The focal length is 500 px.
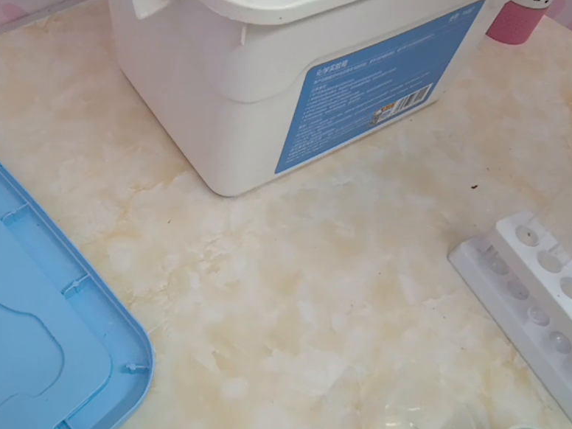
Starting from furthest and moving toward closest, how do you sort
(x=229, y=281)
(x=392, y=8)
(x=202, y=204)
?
(x=202, y=204), (x=229, y=281), (x=392, y=8)

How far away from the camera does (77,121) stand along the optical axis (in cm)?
41.5

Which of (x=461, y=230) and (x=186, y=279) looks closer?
(x=186, y=279)

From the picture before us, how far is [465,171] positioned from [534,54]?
0.222m

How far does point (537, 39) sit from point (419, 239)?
35.3 cm

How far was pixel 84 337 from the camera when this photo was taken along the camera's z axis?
0.988ft

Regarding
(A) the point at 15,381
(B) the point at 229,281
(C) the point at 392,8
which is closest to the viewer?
(A) the point at 15,381

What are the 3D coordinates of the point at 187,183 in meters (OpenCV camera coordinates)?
(-0.083, -0.022, 0.399)

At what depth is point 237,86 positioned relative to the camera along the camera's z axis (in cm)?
30.1

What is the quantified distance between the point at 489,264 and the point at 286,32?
0.230 m

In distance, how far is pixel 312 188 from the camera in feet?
1.395

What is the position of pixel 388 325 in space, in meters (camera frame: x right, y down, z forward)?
(0.071, 0.076, 0.362)

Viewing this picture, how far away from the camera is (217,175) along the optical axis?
375 millimetres

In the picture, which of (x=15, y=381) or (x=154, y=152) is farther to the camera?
(x=154, y=152)

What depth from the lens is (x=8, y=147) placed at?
0.385 m

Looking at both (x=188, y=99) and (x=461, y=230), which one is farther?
(x=461, y=230)

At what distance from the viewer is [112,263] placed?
34.3 centimetres

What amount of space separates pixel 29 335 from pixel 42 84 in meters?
0.232

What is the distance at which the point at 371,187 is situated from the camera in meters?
0.441

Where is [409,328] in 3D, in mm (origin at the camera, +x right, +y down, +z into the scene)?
(87, 78, 365)

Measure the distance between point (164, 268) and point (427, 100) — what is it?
0.294 m

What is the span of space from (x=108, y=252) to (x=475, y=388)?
27.3cm

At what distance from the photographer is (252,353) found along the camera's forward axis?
0.327 metres
